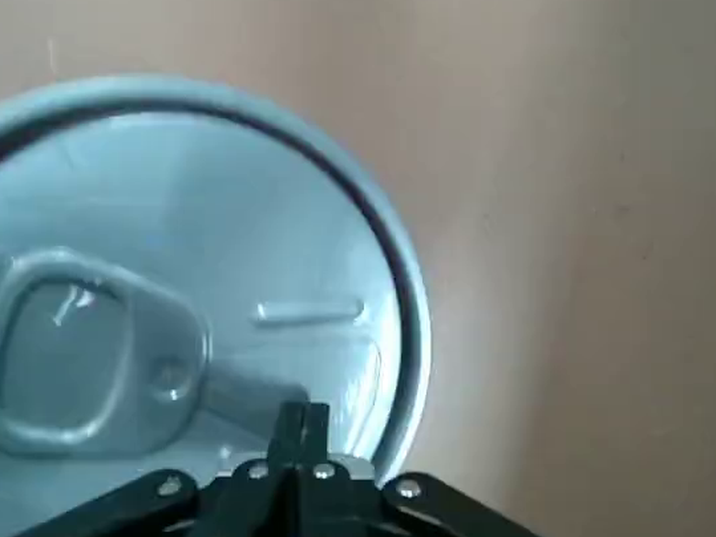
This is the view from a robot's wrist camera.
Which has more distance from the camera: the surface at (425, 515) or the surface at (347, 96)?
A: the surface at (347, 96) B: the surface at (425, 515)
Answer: A: the surface at (347, 96)
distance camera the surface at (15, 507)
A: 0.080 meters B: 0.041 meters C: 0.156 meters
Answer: C: 0.156 meters
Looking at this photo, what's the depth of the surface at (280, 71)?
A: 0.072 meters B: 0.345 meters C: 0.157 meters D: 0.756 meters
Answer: B: 0.345 meters
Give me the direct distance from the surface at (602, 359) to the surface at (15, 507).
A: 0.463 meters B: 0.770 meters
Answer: A: 0.463 meters
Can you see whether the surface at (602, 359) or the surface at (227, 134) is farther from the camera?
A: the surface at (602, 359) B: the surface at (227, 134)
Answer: A: the surface at (602, 359)
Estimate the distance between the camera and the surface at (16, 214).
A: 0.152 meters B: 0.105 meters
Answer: A: 0.152 meters
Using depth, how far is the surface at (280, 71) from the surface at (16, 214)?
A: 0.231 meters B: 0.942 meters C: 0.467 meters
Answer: A: 0.231 meters
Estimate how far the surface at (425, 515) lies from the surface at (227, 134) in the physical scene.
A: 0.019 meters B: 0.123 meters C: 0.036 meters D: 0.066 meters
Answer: B: 0.123 meters
